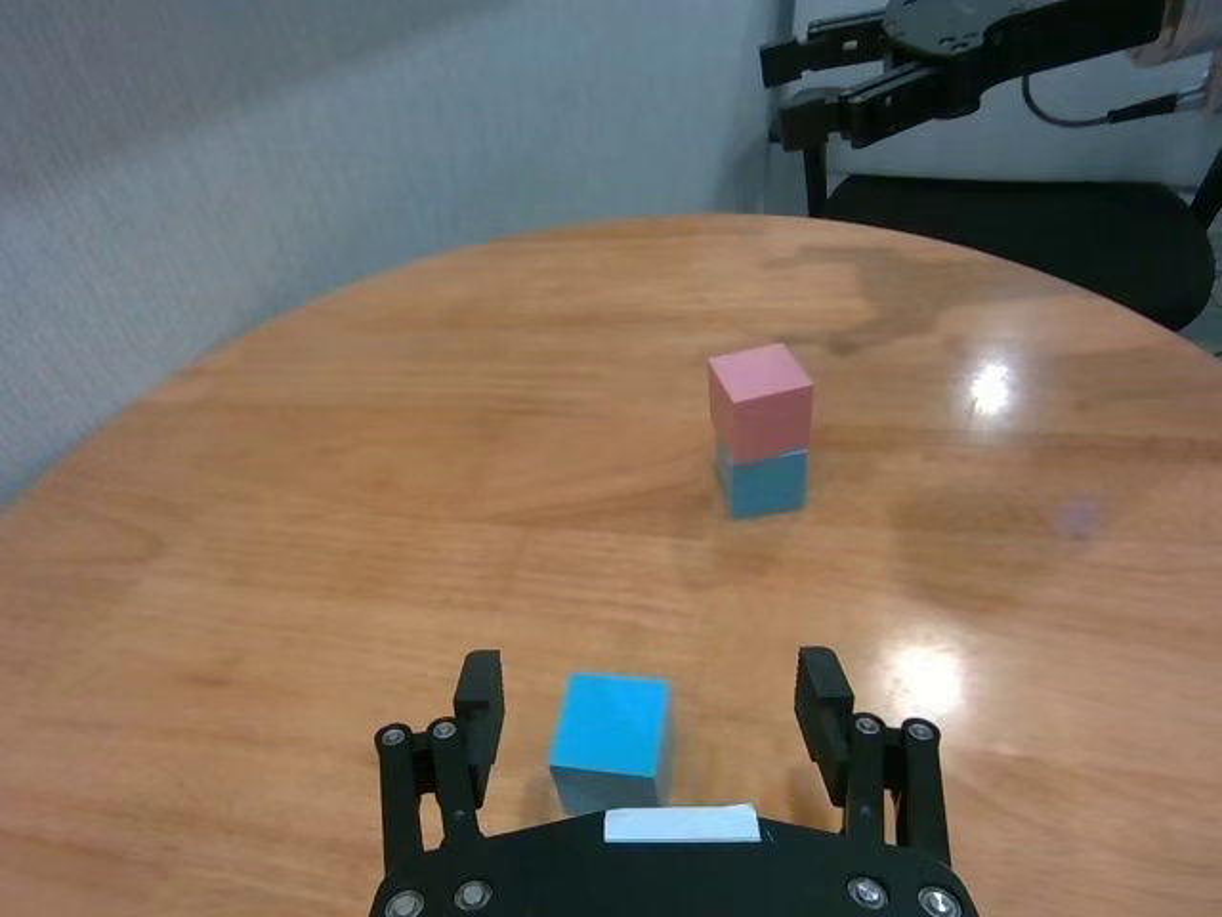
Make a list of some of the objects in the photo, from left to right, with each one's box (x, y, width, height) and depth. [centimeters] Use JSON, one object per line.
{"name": "blue cube", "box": [550, 672, 122, 144], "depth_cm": 20.5}
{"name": "pink cube", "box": [708, 344, 105, 120], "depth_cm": 26.5}
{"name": "blue cube", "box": [716, 445, 92, 75], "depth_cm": 29.3}
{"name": "black chair", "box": [804, 149, 418, 182], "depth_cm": 103.8}

